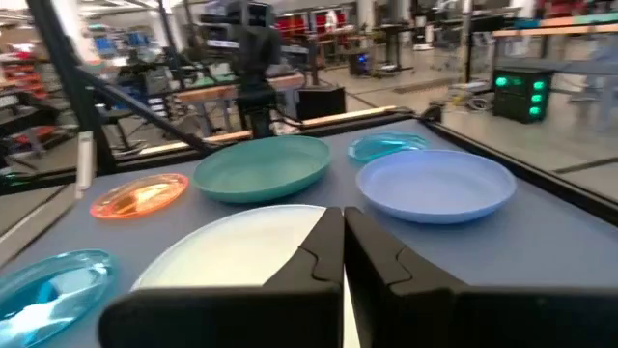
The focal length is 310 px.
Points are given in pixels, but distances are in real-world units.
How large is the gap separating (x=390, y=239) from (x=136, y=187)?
0.604 meters

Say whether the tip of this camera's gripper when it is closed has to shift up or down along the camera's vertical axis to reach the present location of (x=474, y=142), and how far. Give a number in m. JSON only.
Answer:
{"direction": "up", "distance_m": 0.073}

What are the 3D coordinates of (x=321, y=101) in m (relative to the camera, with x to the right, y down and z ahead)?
(0.100, -0.577, 2.538)

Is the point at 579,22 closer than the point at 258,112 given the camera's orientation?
No

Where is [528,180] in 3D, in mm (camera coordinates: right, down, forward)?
(305, 9, 431)

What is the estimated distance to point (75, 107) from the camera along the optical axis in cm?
62.4

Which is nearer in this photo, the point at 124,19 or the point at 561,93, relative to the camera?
the point at 561,93

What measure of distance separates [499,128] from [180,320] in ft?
11.453

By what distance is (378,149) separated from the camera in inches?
23.85

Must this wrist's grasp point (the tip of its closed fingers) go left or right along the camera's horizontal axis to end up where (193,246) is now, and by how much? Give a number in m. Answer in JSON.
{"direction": "left", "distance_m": 0.149}

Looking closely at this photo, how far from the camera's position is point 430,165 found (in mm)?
500

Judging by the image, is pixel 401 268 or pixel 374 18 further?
pixel 374 18

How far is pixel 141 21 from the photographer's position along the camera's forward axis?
13.053 ft

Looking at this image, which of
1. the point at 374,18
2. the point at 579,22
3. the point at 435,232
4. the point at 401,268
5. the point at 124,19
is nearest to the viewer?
the point at 401,268

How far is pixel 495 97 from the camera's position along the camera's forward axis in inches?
128.05

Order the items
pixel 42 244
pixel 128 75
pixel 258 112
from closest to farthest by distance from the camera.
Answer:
pixel 42 244
pixel 258 112
pixel 128 75

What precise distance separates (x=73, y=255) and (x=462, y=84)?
13.800 feet

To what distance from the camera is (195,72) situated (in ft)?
7.285

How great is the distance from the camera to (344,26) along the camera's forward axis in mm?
4802

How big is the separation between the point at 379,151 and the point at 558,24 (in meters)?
3.244

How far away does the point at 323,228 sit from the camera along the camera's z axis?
0.282 ft

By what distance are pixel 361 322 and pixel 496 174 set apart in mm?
427

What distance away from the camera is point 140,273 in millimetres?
363

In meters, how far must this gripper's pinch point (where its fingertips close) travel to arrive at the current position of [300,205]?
0.315

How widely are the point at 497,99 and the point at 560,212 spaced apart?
3.432 m

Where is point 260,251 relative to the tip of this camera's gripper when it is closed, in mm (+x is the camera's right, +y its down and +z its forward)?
(-66, 72, 253)

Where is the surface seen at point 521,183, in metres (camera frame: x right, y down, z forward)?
(0.297, 0.014, 0.433)
